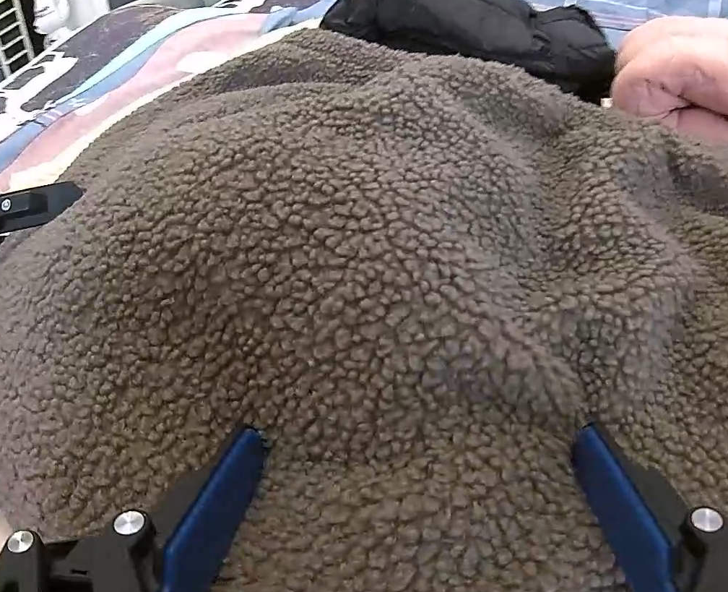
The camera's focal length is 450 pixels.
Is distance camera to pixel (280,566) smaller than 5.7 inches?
yes

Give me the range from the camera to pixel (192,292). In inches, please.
4.8 inches

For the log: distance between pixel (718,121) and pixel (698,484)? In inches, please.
10.9 inches

